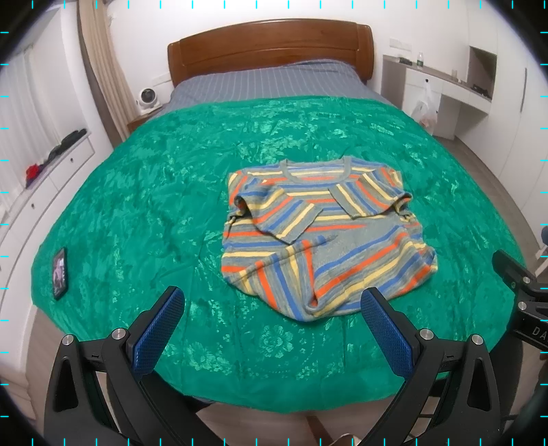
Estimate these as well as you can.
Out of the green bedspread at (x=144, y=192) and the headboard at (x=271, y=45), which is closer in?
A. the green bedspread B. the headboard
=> A.
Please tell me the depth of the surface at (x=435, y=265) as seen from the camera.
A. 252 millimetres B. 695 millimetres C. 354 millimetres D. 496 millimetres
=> A.
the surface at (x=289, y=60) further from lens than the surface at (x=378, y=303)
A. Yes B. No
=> A.
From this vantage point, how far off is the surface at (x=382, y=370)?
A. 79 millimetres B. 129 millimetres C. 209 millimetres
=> C.
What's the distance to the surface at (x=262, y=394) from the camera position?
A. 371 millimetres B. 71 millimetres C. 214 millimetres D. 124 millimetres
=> C.
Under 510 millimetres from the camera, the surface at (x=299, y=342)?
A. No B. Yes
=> B.
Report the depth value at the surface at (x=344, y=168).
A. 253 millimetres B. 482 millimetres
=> B.
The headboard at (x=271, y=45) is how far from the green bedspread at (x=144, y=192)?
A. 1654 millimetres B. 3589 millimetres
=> A.
